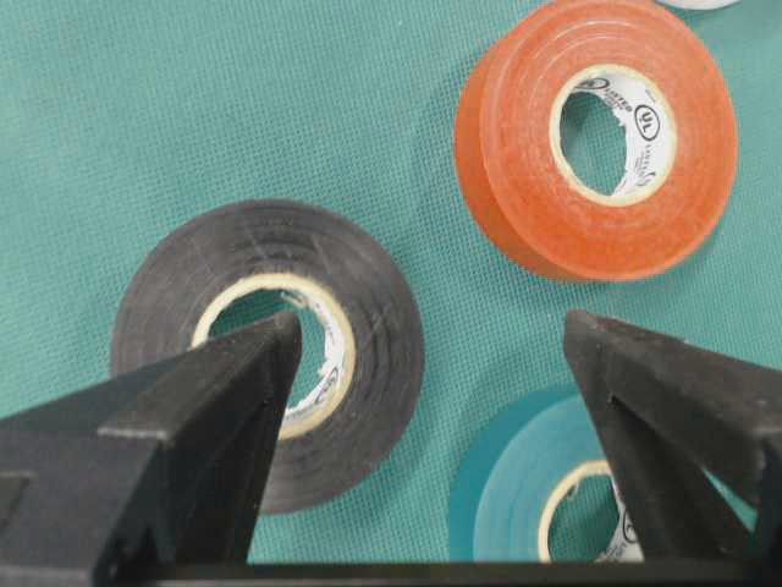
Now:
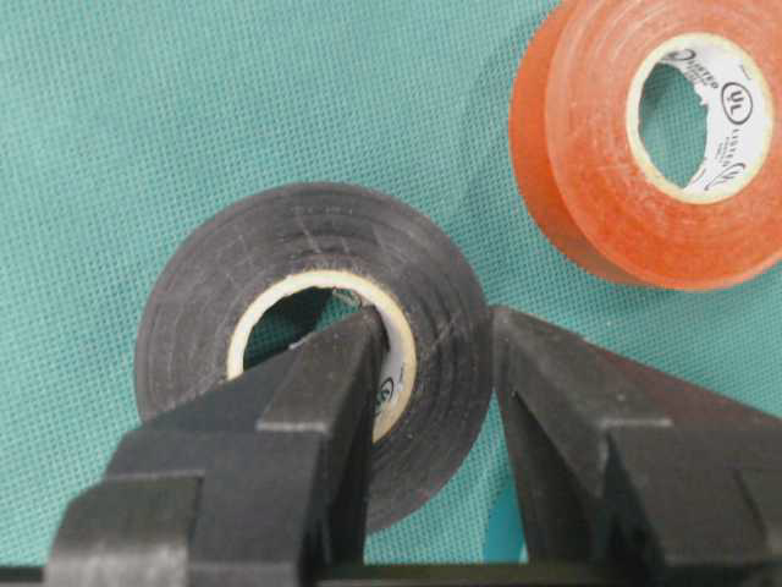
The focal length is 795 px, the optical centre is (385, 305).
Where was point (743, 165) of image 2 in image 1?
[654, 174]
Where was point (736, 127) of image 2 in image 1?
[648, 143]
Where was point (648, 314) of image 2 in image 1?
[583, 307]
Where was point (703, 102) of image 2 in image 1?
[621, 123]
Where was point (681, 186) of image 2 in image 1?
[604, 194]
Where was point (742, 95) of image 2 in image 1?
[651, 116]
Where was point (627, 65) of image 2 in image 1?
[548, 91]
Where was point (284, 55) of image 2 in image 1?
[260, 91]
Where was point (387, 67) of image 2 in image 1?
[348, 100]
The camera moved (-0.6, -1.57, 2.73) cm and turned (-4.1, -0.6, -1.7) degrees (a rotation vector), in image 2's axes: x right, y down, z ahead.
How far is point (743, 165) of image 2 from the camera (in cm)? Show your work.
In image 1: (654, 174)
Lens distortion: small
Without the rotation = (654, 174) rotated by (4.1, 0.6, 1.7) degrees = (672, 123)
Parallax in x = 672 - 743 = -71 px
Pixels from centre = 672 - 385 = 287 px
Depth = (focal length * move right - pixels from centre * move ahead) / parallax = (795 * (-0.6) - 287 * 2.73) / (-71) = (-477 - 783.51) / (-71) = -1260.51 / (-71) = 17.8 cm
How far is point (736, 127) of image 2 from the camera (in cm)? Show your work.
In image 1: (648, 143)
Lens distortion: small
Without the rotation = (648, 143) rotated by (4.1, 0.6, 1.7) degrees = (668, 90)
Parallax in x = 668 - 736 = -68 px
Pixels from centre = 668 - 385 = 283 px
Depth = (focal length * move right - pixels from centre * move ahead) / parallax = (795 * (-0.6) - 283 * 2.73) / (-68) = (-477 - 772.59) / (-68) = -1249.59 / (-68) = 18.4 cm
